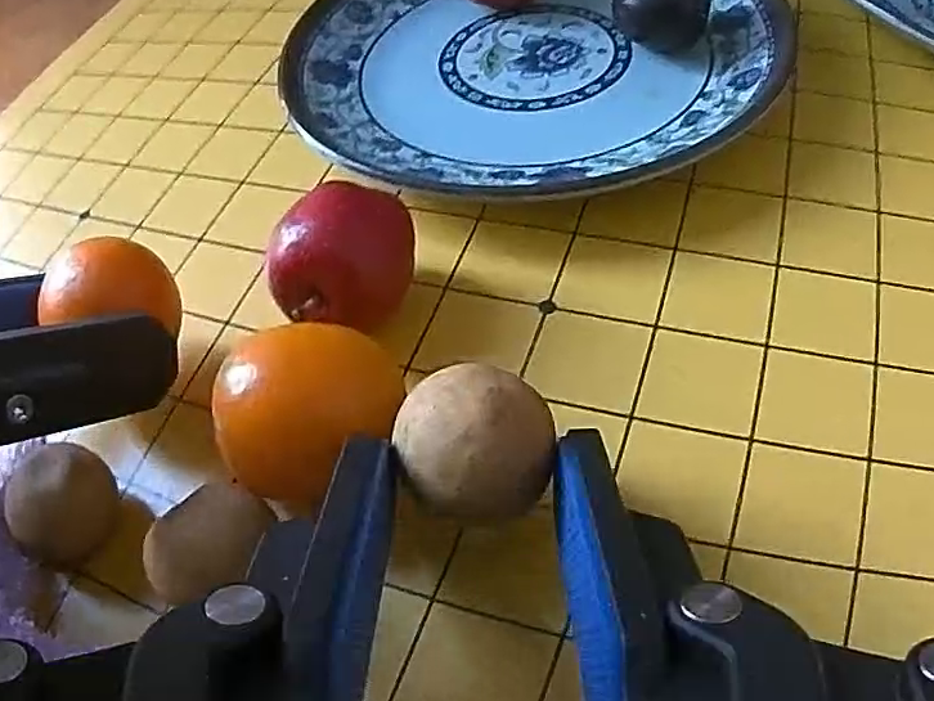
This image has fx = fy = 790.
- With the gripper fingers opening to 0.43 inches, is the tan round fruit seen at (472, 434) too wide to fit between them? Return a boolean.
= True
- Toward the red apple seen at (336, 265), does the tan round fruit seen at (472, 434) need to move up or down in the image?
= up
